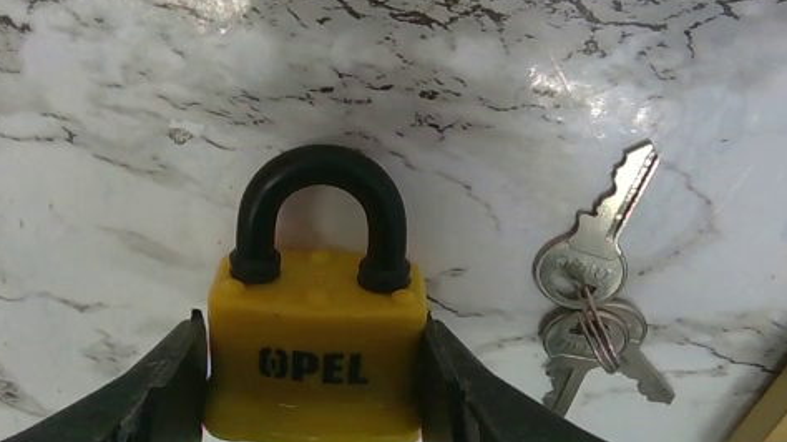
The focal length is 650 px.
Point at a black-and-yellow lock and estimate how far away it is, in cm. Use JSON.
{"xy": [314, 328], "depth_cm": 12.5}
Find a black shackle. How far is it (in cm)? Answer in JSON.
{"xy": [314, 165], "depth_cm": 12.1}
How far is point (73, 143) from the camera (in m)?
0.138
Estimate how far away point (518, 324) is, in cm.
15.4
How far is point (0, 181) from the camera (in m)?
0.146
